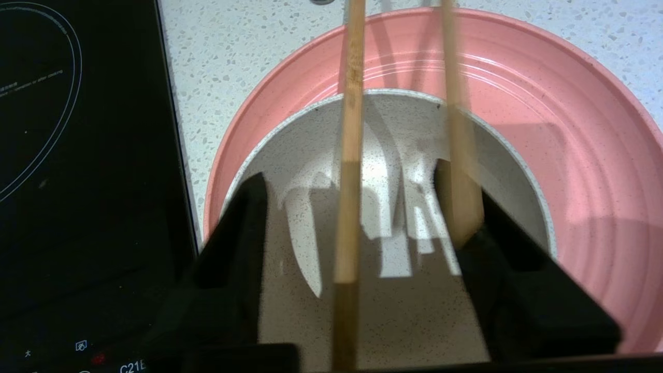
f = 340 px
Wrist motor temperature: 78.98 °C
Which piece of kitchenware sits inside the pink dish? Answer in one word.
Bowl
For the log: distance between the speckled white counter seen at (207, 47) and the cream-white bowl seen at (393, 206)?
7.0 inches
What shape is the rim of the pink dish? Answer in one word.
Round
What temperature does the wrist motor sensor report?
The wrist motor sensor reports 78.98 °C.
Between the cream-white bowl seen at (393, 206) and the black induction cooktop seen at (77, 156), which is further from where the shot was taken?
the black induction cooktop
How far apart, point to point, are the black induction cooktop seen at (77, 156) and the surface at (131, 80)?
2.5 inches
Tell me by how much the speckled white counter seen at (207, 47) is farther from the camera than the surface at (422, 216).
2.9 inches
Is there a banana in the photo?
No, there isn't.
